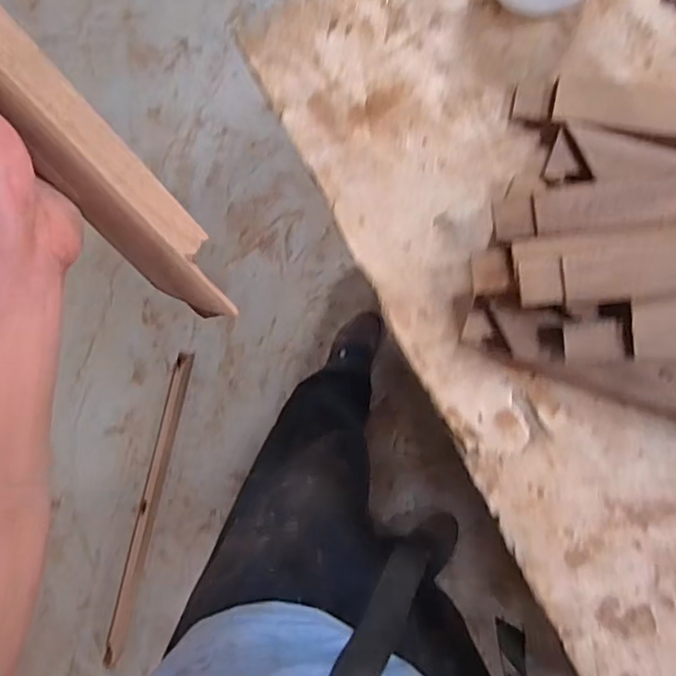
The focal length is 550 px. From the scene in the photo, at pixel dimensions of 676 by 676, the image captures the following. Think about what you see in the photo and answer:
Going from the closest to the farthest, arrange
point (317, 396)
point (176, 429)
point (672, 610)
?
point (672, 610) → point (317, 396) → point (176, 429)

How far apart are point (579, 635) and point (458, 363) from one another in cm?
25.0

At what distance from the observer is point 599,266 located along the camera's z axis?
0.41 meters

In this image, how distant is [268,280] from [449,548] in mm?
691

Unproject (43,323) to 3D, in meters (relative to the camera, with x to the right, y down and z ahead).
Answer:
(-0.151, -0.008, 0.281)

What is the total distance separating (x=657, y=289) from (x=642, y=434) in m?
0.14

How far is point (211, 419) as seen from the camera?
128.0 centimetres

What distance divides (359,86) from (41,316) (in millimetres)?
354

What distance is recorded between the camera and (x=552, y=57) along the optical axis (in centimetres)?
47.9

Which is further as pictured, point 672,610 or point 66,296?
point 66,296

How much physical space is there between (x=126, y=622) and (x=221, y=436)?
18.15 inches

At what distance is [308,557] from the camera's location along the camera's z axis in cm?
60.1

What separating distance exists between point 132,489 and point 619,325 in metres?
1.19

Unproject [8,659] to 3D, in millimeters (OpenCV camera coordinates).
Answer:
(-173, 168, 294)

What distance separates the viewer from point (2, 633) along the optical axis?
28.6cm

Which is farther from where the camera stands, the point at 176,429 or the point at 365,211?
the point at 176,429

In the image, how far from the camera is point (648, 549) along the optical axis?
0.48 meters

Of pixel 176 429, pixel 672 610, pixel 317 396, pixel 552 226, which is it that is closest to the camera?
pixel 552 226

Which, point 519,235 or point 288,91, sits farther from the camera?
point 288,91

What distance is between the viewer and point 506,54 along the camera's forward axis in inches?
19.02

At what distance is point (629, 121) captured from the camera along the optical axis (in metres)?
0.46

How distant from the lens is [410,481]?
121.1cm

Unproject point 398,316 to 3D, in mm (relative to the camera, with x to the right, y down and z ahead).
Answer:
(54, -21, 495)
